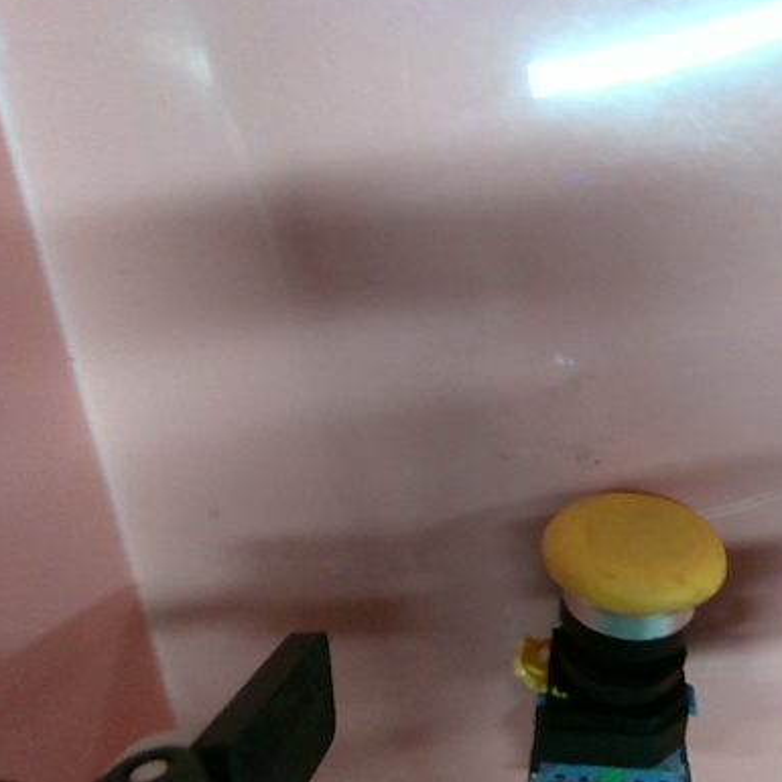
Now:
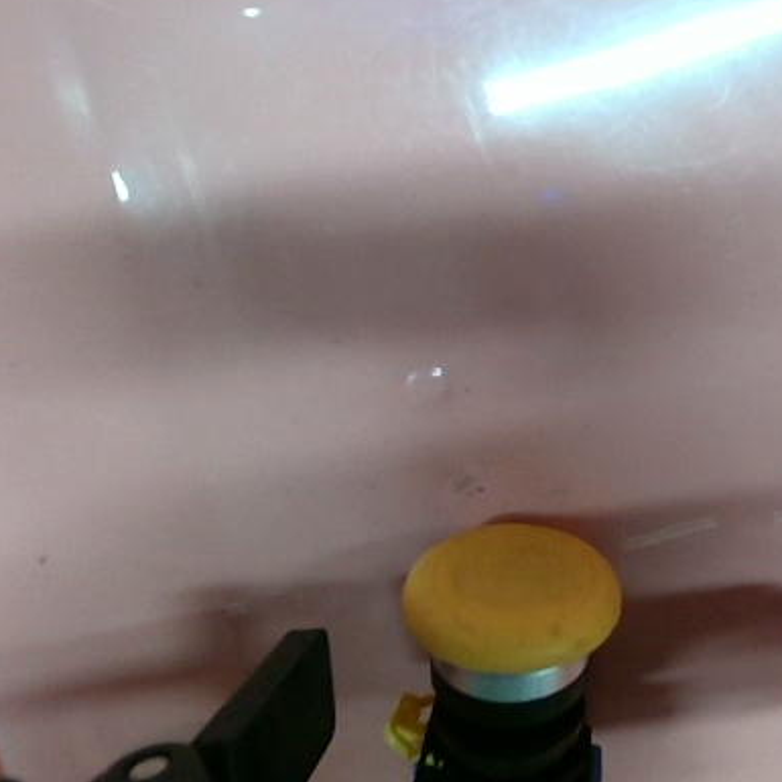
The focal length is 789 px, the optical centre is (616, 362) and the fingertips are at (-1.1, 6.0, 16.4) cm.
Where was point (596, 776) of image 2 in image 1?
[691, 709]
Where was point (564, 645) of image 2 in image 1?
[683, 592]
